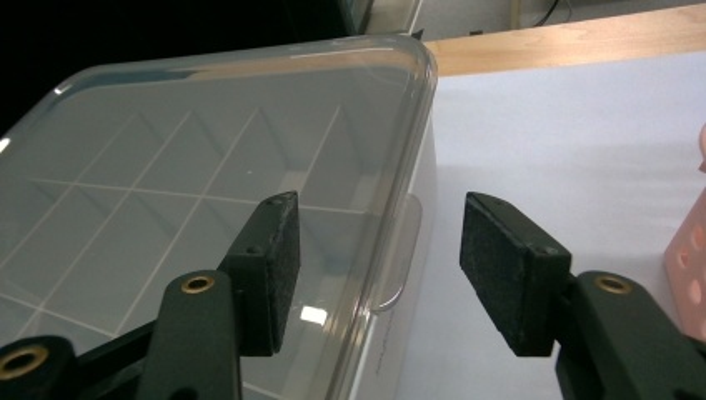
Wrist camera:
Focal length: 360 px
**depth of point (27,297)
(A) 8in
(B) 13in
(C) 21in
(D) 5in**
(A) 8in

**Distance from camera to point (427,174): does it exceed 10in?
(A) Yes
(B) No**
(B) No

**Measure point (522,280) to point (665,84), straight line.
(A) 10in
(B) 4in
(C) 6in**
(A) 10in

